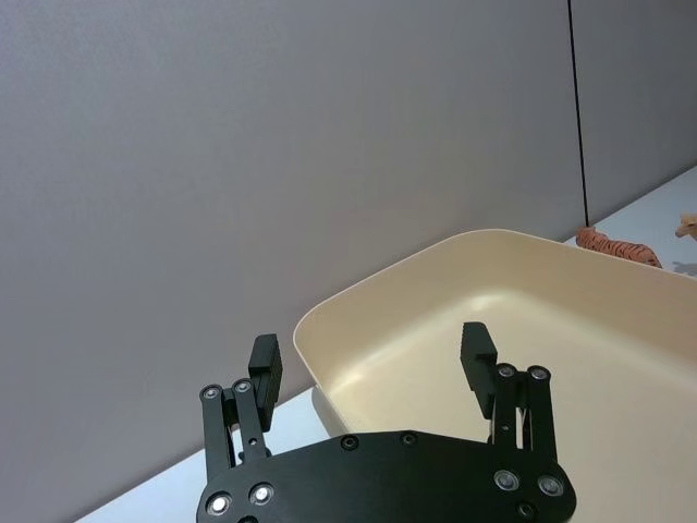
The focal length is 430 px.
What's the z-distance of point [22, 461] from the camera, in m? 0.32
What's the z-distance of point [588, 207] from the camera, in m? 0.56
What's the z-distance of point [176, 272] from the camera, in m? 0.34
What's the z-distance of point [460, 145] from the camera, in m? 0.43
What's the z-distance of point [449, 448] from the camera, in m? 0.12
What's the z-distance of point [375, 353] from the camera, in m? 0.42
